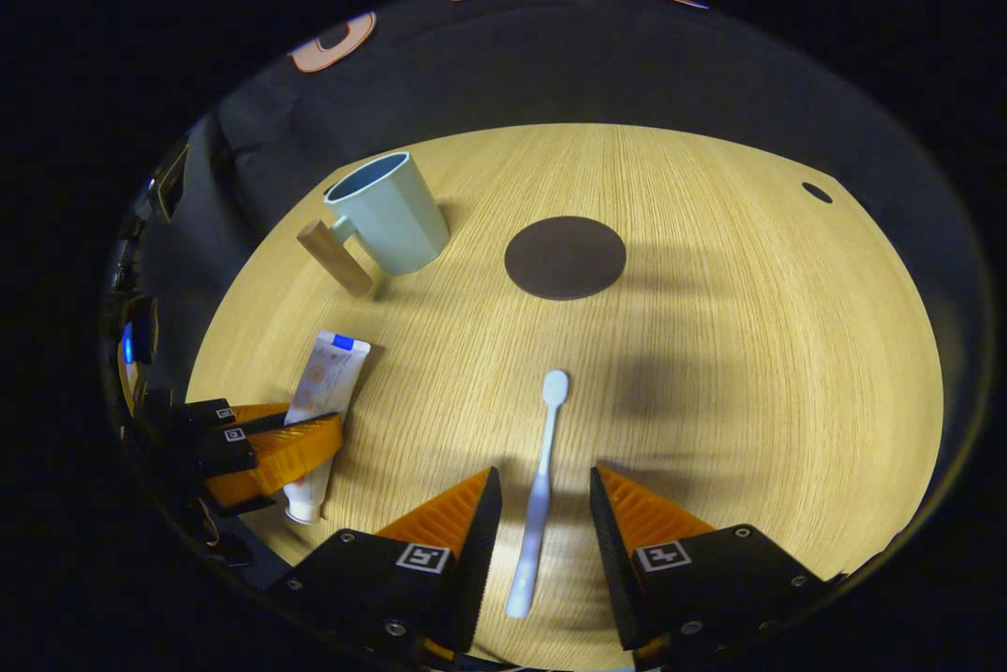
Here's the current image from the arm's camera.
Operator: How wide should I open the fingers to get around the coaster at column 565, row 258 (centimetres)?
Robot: About 8.5 cm.
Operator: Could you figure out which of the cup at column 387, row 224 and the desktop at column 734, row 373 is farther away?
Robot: Farther: the cup
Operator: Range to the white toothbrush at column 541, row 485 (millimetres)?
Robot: Close to 133 mm.
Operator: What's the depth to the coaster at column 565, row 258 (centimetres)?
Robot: It's about 19.7 cm away.
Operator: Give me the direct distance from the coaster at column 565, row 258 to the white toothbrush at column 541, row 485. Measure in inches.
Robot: That's roughly 6.3 in.
